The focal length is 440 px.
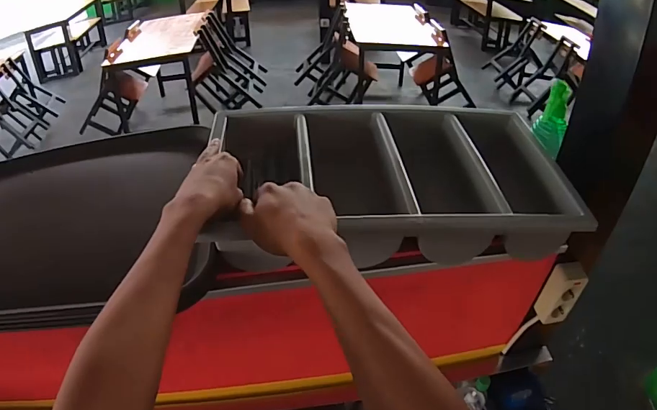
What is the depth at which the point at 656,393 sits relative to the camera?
1.687 metres

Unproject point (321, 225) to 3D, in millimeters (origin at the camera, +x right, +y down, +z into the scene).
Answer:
(-7, 19, 411)

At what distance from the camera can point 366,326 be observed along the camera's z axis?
341 millimetres

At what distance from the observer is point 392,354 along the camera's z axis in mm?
323

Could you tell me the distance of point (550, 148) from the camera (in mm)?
664

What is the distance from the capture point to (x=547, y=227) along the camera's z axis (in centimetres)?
49.8

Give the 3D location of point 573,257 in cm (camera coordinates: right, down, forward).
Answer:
(38.9, 6.9, 61.9)

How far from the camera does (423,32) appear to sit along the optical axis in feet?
10.647

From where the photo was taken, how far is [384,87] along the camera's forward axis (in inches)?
153.88

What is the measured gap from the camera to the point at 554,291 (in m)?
0.634

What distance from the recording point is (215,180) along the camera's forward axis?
0.453 metres
